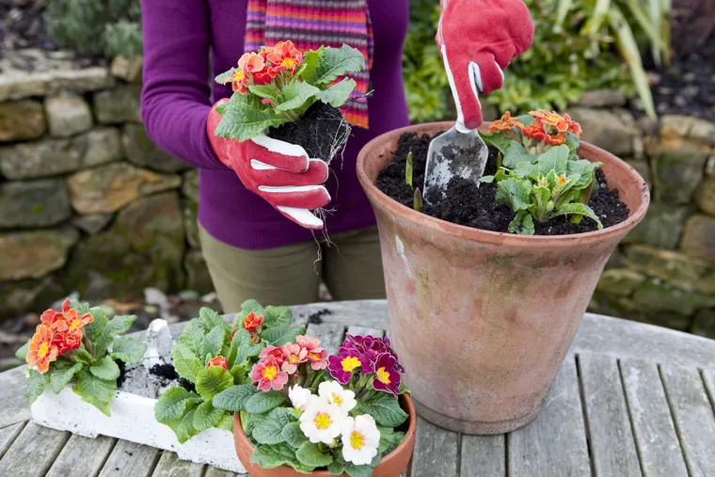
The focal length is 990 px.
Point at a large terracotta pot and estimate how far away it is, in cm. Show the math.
Location: (487, 298)
Edges: (445, 425), (583, 143)
Size in the image = sqrt((583 - 445)**2 + (425 - 143)**2) = 314 px
Physical size ~ 37.3 cm
Distance from the camera = focal length * physical size / size in the image = 990 * 37.3 / 314 = 117.6 cm
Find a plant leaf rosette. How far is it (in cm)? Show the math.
Location: (284, 86)
Edges: (218, 112), (361, 55)
Size in the image = sqrt((361 - 218)**2 + (112 - 55)**2) = 154 px
Physical size ~ 16.9 cm
Distance from the camera = focal length * physical size / size in the image = 990 * 16.9 / 154 = 108.6 cm
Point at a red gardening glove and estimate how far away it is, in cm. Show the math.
Location: (275, 172)
Edges: (206, 123), (324, 206)
Size in the image = sqrt((324 - 206)**2 + (206 - 123)**2) = 144 px
Physical size ~ 16.5 cm
Distance from the camera = focal length * physical size / size in the image = 990 * 16.5 / 144 = 113.4 cm
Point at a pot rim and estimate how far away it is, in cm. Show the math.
Location: (495, 234)
Edges: (359, 181), (642, 217)
Size in the image = sqrt((642 - 359)**2 + (217 - 181)**2) = 285 px
Physical size ~ 31.8 cm
Distance from the camera = focal length * physical size / size in the image = 990 * 31.8 / 285 = 110.5 cm
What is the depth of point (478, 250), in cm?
109.4
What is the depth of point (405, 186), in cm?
124.3
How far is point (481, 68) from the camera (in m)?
1.15
